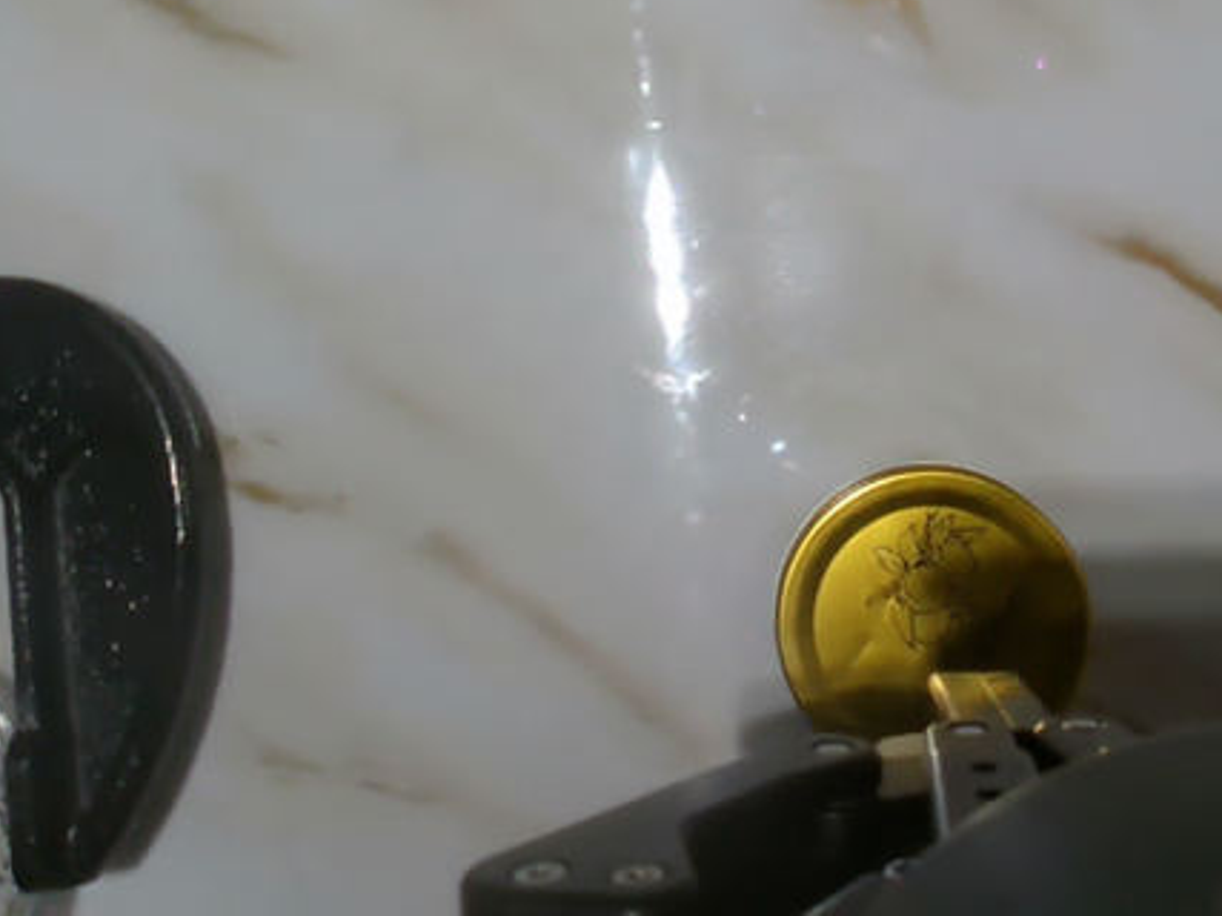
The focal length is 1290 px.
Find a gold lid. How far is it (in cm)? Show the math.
Position in the image: (931, 573)
Endpoints: (781, 620), (1077, 572)
Size in the image = sqrt((1077 - 781)**2 + (620 - 572)**2) = 300 px
Actual size ~ 6.7 cm
Distance from the camera = focal length * actual size / size in the image = 1290 * 6.7 / 300 = 28.8 cm
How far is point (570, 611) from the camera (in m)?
0.307
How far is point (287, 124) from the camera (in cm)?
31.0
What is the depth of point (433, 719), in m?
0.308
